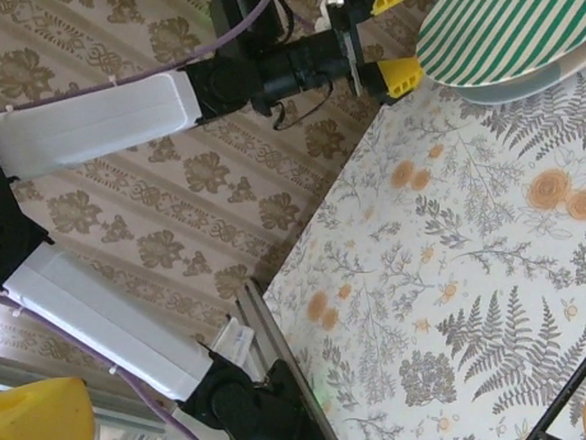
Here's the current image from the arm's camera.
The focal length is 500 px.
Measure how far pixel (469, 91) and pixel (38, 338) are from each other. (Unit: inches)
I get 27 inches.

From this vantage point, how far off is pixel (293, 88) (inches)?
Maybe 22 inches.

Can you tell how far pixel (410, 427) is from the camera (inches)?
Roughly 17 inches from the viewpoint.

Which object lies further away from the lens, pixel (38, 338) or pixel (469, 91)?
The more distant is pixel (38, 338).

